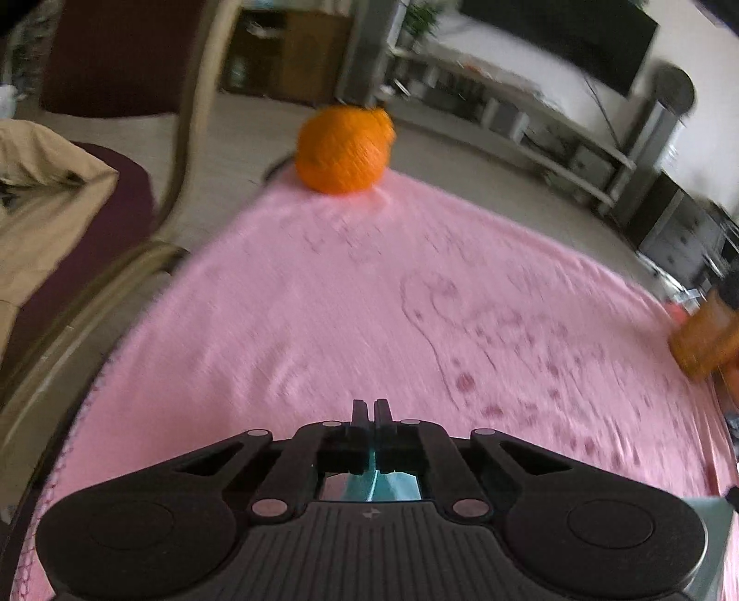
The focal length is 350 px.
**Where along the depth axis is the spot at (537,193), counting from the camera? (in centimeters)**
Close to 168.4cm.

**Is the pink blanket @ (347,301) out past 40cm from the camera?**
No

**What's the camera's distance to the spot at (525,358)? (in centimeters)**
Depth: 24.9cm.

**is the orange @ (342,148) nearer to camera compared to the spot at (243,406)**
No

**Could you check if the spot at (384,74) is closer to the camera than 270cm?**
Yes

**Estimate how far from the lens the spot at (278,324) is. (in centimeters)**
Approximately 21.0cm.

